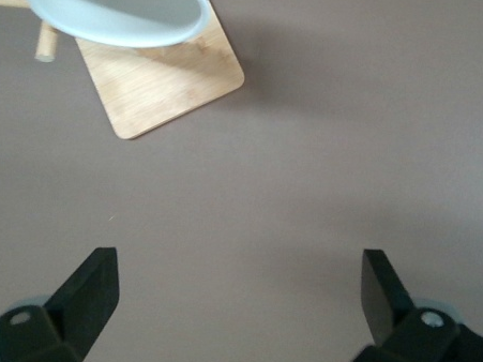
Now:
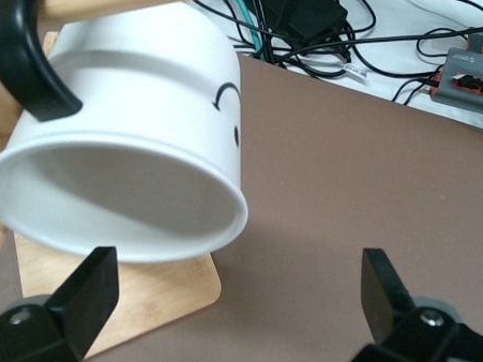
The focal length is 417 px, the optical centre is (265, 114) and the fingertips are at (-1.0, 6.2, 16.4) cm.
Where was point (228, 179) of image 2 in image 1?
out of view
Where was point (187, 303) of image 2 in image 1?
[219, 88]
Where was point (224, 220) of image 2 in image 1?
[194, 13]
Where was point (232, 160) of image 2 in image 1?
out of view
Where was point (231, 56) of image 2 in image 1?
out of view
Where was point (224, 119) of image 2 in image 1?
out of view
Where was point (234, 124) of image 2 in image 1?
out of view
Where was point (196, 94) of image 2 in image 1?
out of view
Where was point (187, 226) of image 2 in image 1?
[173, 19]
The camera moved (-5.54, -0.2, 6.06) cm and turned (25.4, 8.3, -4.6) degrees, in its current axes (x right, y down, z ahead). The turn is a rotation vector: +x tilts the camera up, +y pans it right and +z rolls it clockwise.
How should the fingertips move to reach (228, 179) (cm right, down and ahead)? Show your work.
In image 1: out of view, so can't triangulate
Depth by eye ≈ 14.5 cm
Right of the camera = (x - centre x) · depth / focal length = (228 - 265) · 14.5 / 417 = -1.3 cm
Down from the camera = (y - centre y) · depth / focal length = (179 - 114) · 14.5 / 417 = 2.3 cm
Offset = (right, down, depth) - fingertips = (-1.3, 2.3, 14.5) - (-1.0, 6.2, 16.4) = (-0.3, -3.9, -1.9) cm
Between the fingers? no
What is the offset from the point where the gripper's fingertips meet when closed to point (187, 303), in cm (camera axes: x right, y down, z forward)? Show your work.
In image 1: (219, 88)
Lens distortion: small
Corrected for the turn = (219, 88) rotated by (-25.4, -8.3, 4.6) degrees = (144, 276)
Shift in x = 144 - 187 = -43 px
Pixels from centre = 144 - 265 = -121 px
Depth = (focal length · move right - pixels from centre · move ahead) / shift = (417 · (-5.54) - (-121) · 6.06) / (-43) = (-2310.18 - (-733.26)) / (-43) = -1576.92 / (-43) = 36.7 cm
Right of the camera ≈ -6.9 cm
Down from the camera ≈ 16.8 cm
Offset = (right, down, depth) - fingertips = (-6.9, 16.8, 36.7) - (-1.0, 6.2, 16.4) = (-5.9, 10.6, 20.3) cm
Between the fingers? no
